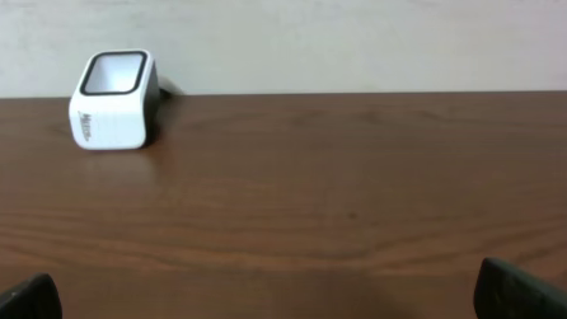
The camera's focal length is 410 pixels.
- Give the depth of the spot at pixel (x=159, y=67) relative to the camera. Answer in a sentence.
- Its depth is about 23.7 in.
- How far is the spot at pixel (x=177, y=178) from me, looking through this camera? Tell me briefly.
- Looks like 16.9 in.
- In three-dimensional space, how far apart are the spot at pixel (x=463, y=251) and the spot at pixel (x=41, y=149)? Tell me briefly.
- About 18.6 in.
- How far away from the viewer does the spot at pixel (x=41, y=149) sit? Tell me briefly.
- Close to 19.1 in.
